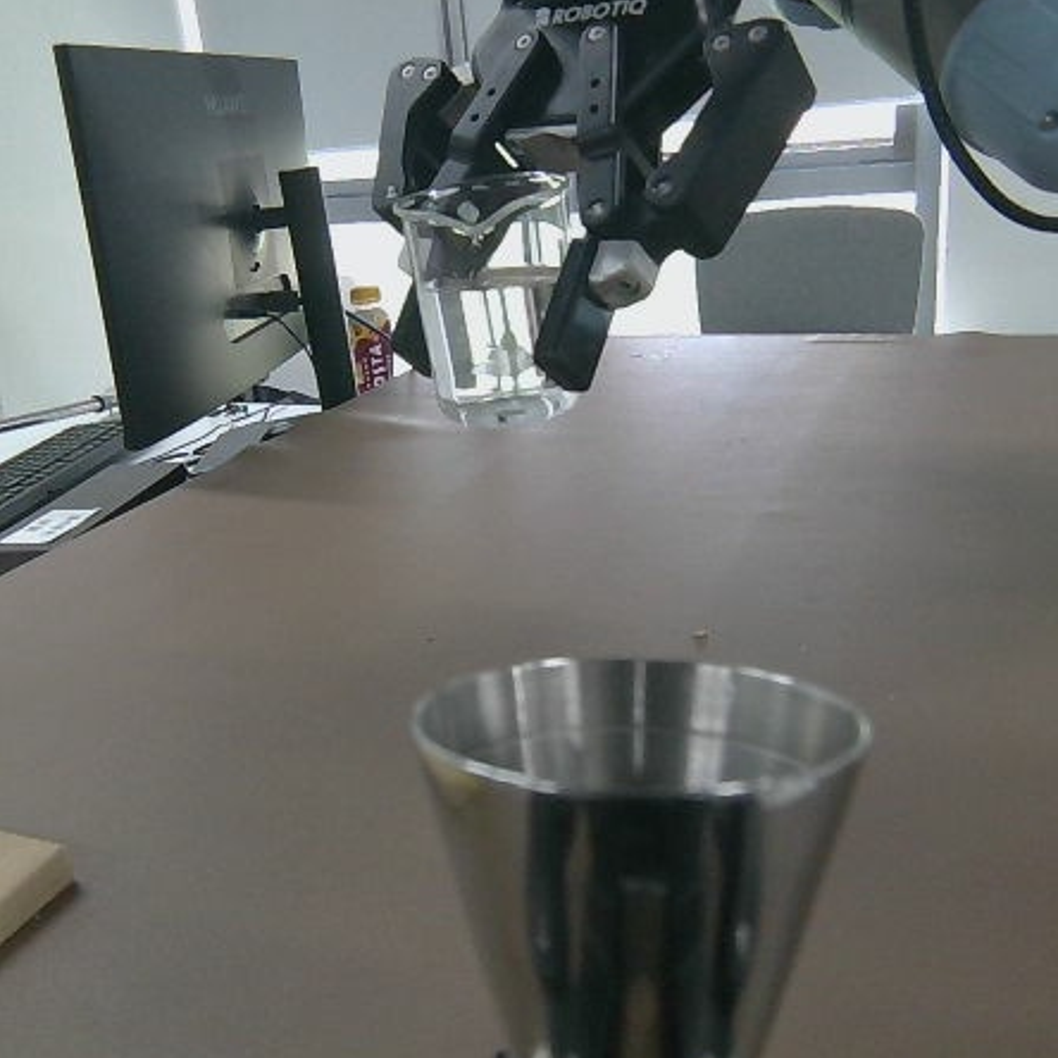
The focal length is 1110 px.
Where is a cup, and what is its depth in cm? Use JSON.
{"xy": [487, 237], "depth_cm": 30.2}
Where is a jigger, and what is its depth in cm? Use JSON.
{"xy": [639, 813], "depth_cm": 13.0}
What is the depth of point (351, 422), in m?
1.072
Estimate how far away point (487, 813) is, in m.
0.137
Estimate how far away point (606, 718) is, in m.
0.182
